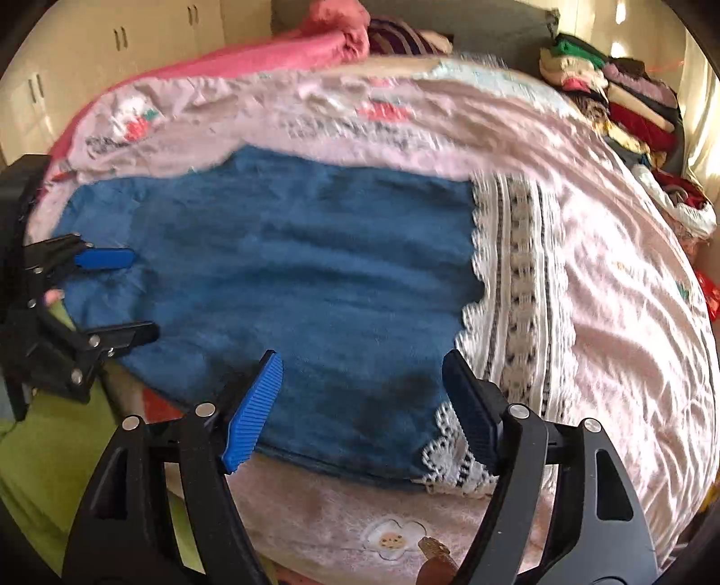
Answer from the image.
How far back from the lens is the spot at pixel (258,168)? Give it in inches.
8.9

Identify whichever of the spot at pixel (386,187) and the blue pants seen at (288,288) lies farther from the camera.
spot at pixel (386,187)

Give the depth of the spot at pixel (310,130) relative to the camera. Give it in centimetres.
30.0

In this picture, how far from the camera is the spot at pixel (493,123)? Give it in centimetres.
31.1

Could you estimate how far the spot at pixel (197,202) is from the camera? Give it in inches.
8.1

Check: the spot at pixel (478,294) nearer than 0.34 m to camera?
Yes.

